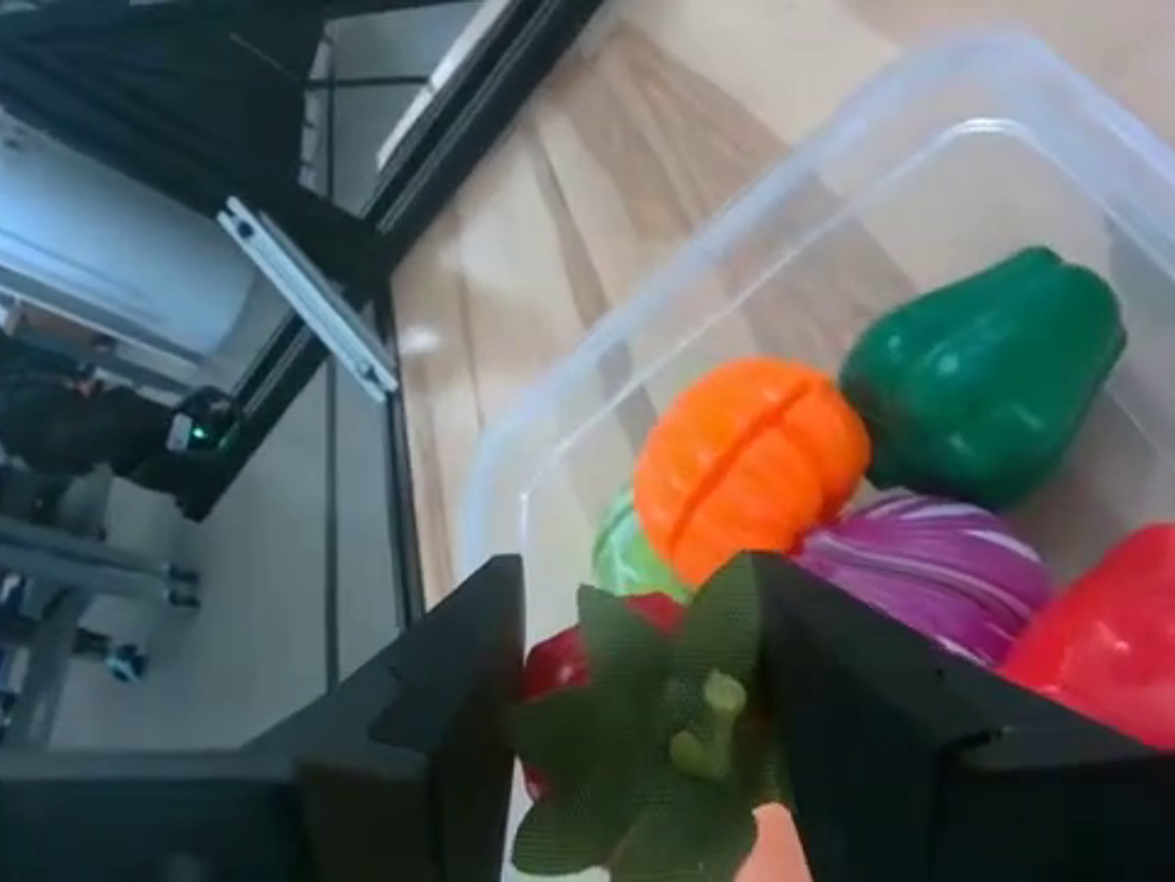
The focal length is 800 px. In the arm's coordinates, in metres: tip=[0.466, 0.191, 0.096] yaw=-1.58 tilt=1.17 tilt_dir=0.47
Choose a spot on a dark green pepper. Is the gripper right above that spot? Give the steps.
Dark green pepper: at (990, 363)
Going straight down, the gripper lands at: (969, 726)
Error right in the image ≈ 0.039 m
Error up in the image ≈ 0.049 m
Image right, in the arm's axes = (cos(yaw), sin(yaw)) = (cos(-1.58), sin(-1.58)) = (-0.009, -1.000)
Image up, in the arm's axes = (-sin(yaw), cos(yaw)) = (1.000, -0.009)
Move = error right * image right + error up * image up = 0.039 * (-0.009, -1.000) + 0.049 * (1.000, -0.009) = (0.049, -0.039) m
New position = tip + move = (0.466, 0.191) + (0.049, -0.039) = (0.515, 0.152) m
Distance to move = sqrt(0.049^2 + (-0.039)^2) = 0.063 m
Lined up (within 0.02 m)? 0.063 >= 0.02, so no
